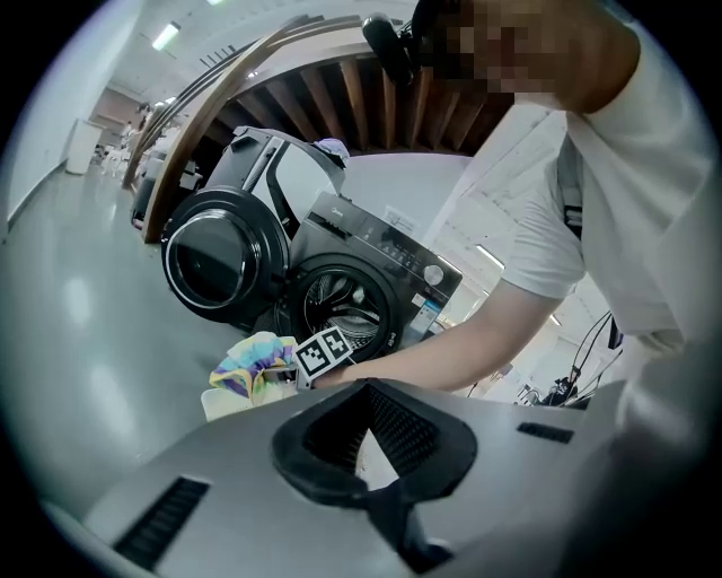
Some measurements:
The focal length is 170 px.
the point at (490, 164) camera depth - 1339 millimeters
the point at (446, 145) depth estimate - 1543 millimeters
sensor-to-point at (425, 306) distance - 554 millimeters
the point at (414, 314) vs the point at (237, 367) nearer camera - The point at (237, 367)
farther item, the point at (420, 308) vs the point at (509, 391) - The point at (509, 391)
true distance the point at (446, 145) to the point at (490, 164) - 571 millimeters
